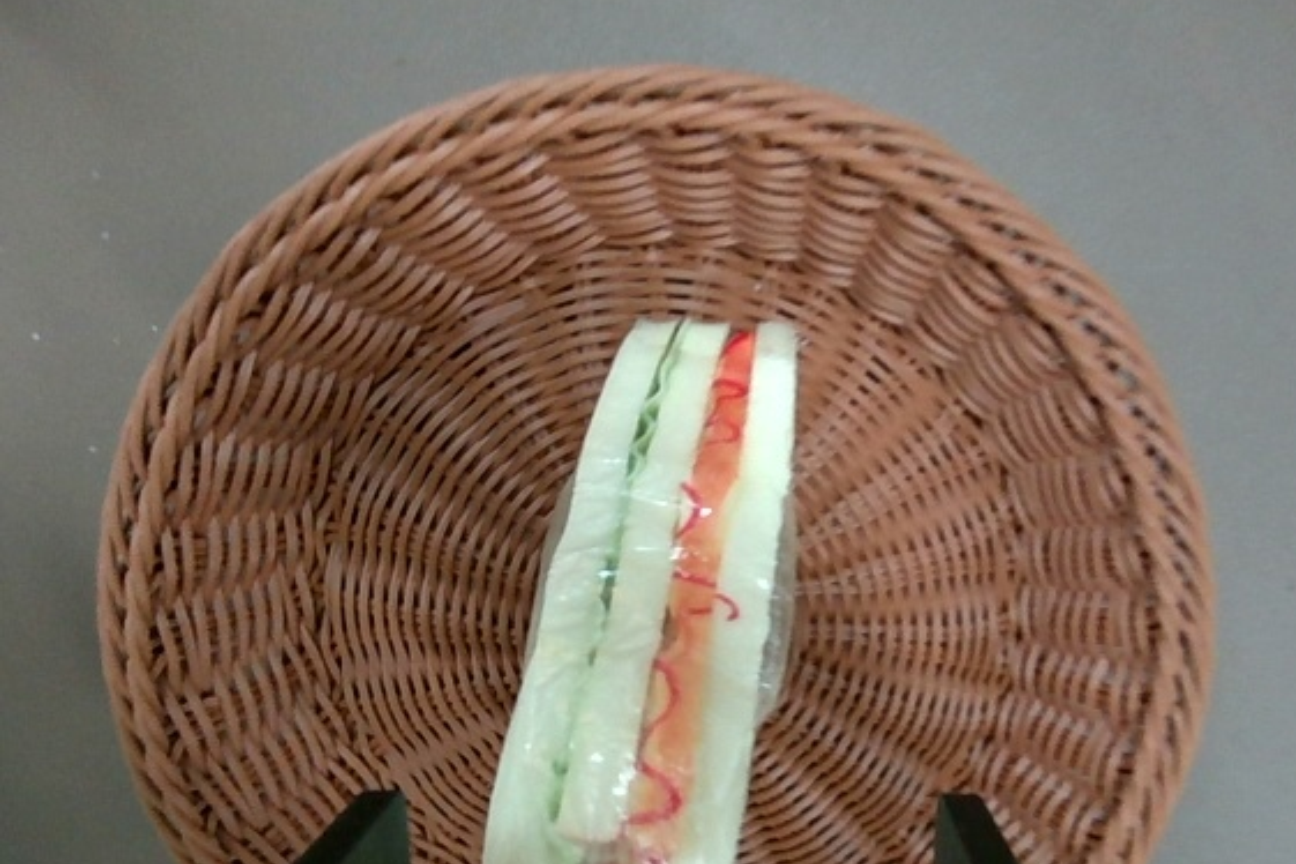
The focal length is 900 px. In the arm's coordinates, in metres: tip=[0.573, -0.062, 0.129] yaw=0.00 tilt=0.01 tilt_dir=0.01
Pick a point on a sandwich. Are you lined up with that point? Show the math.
Sandwich: pixel (659, 650)
Spot straight below the gripper: (682, 782)
Gap right in the picture ≈ -0.006 m
Gap up in the picture ≈ 0.021 m
Picture right, in the arm's axes = (cos(yaw), sin(yaw)) = (cos(0.00), sin(0.00)) = (1.000, 0.000)
Picture up, in the arm's axes = (-sin(yaw), cos(yaw)) = (0.000, 1.000)
Move = gap right × picture right + gap up × picture up = -0.006 × (1.000, 0.000) + 0.021 × (0.000, 1.000) = (-0.006, 0.021) m
Goal = tip + move = (0.573, -0.062) + (-0.006, 0.021) = (0.567, -0.041) m
Distance to move = √((-0.006)² + 0.021²) = 0.022 m
Lined up (within 0.02 m)? 0.022 ≥ 0.02, so no
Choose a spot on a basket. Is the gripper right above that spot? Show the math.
Basket: pixel (299, 530)
Spot straight below the gripper: (682, 782)
Gap right in the picture ≈ -0.122 m
Gap up in the picture ≈ 0.032 m
Picture right, in the arm's axes = (cos(yaw), sin(yaw)) = (cos(0.00), sin(0.00)) = (1.000, 0.000)
Picture up, in the arm's axes = (-sin(yaw), cos(yaw)) = (0.000, 1.000)
Move = gap right × picture right + gap up × picture up = -0.122 × (1.000, 0.000) + 0.032 × (0.000, 1.000) = (-0.122, 0.032) m
Goal = tip + move = (0.573, -0.062) + (-0.122, 0.032) = (0.451, -0.030) m
Distance to move = √((-0.122)² + 0.032²) = 0.126 m
Lined up (within 0.02 m)? 0.126 ≥ 0.02, so no
